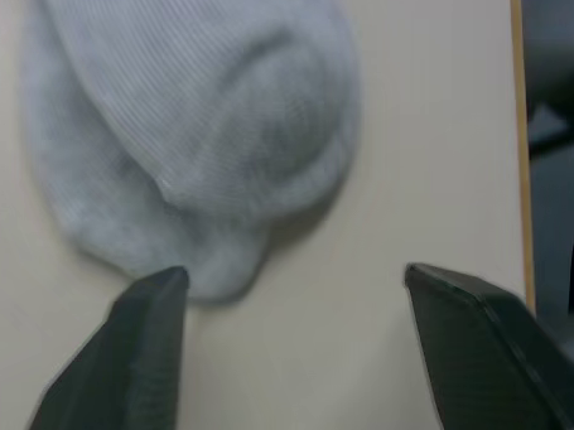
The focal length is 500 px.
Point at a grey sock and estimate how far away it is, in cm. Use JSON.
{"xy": [191, 80], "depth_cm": 10.0}
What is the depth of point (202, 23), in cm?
10.0
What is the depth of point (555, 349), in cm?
6.3
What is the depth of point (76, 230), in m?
0.116
